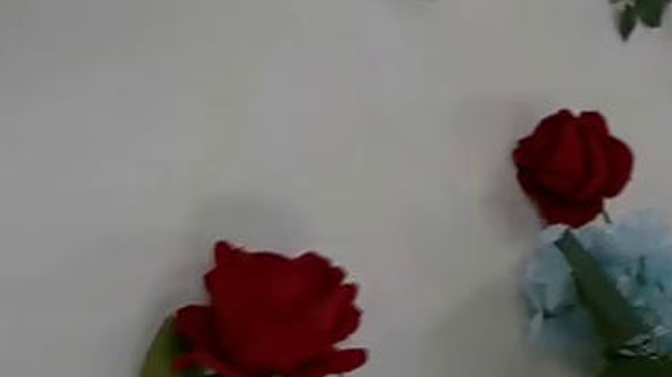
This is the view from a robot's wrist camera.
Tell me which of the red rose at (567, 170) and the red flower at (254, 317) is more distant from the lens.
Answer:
The red rose, by depth.
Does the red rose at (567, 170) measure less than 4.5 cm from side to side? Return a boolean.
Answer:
False
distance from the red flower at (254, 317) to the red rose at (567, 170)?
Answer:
Somewhere around 29.1 cm.
